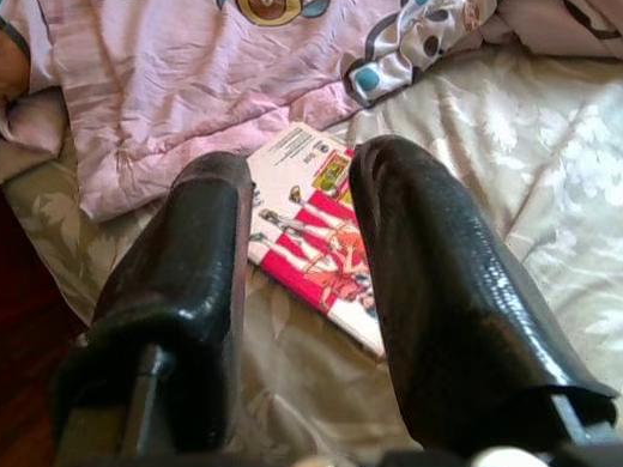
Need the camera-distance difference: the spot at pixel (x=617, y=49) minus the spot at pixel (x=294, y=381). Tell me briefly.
The spot at pixel (x=617, y=49) is farther by 18.5 cm.
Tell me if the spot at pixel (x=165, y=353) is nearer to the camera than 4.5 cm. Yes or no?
no
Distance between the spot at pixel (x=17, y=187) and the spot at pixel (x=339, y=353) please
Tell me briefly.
~40.0 cm
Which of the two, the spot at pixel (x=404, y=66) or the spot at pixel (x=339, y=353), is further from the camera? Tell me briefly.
That's the spot at pixel (x=404, y=66).
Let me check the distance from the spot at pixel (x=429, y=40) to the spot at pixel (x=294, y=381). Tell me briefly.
Looks like 39.4 cm.
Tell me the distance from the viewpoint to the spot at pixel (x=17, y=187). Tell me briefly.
Roughly 51.0 cm.
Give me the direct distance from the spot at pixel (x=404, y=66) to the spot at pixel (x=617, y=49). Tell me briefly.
Somewhere around 24.1 cm.
